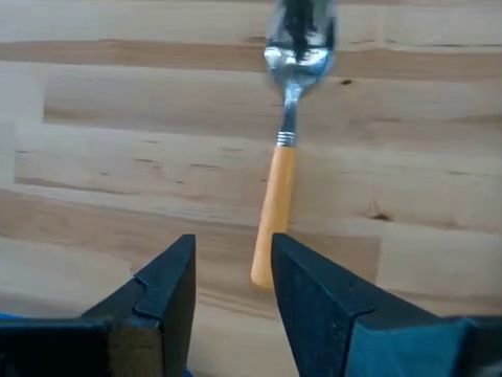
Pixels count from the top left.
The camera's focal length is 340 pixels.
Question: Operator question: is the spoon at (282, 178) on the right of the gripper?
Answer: Yes.

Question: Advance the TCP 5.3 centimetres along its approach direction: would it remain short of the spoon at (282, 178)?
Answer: Yes.

